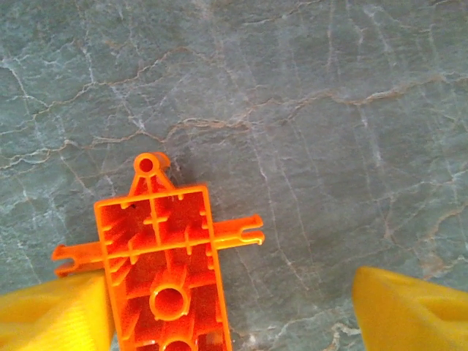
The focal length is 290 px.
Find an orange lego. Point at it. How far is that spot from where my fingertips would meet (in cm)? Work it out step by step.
Where the fingertips would meet: pixel (238, 280), depth ≈ 9.3 cm
Orange lego: pixel (161, 240), depth ≈ 8.1 cm
Forward = object depth - fingertip depth = 8.1 - 9.3 = -1.2 cm
Right of the fingertips ≈ -2.2 cm
Down from the fingertips ≈ -1.6 cm
Total distance = √(forward² + right² + down²) = √((-1.2)² + (-2.2)² + (-1.6)²) = 3.0 cm
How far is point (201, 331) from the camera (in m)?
0.086
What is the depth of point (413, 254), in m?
0.113
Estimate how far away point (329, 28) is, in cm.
10.5
